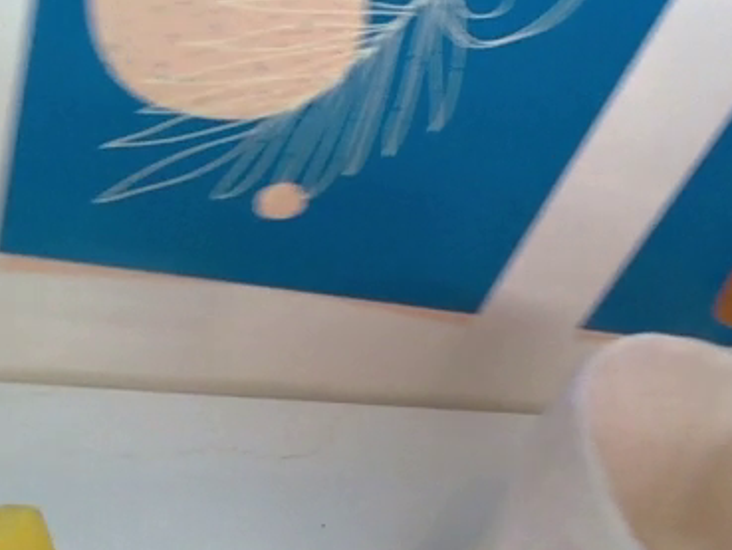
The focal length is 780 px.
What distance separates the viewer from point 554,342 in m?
0.807

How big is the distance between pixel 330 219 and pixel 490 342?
0.243 metres

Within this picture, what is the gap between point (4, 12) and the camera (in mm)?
472

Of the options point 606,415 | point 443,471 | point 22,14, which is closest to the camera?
point 22,14

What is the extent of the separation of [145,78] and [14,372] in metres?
0.289

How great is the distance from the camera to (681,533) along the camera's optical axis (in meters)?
0.582

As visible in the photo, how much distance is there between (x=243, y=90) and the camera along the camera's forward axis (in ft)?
1.769

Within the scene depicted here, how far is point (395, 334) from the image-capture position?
0.742 meters

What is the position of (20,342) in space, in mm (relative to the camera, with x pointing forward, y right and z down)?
(642, -273, 53)

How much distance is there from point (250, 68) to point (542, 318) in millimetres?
400

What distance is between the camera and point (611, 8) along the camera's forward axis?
1.828 ft

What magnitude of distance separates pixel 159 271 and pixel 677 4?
0.448 metres

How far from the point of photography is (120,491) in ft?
2.026

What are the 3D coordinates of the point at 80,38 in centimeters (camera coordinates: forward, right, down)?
(49.2, -17.6, -14.6)

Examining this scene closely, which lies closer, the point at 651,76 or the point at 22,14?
the point at 22,14

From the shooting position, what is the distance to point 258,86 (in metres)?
0.539

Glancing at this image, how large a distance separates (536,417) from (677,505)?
29.6 centimetres

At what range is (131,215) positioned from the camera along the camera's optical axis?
587 millimetres

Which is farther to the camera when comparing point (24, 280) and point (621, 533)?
point (24, 280)

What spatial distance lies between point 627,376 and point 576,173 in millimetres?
216

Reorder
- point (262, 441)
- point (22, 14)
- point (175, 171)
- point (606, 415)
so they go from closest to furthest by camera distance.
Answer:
point (22, 14) → point (606, 415) → point (175, 171) → point (262, 441)

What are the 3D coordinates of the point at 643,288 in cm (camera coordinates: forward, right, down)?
(78.3, 28.6, 1.4)

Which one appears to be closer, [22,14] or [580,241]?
[22,14]
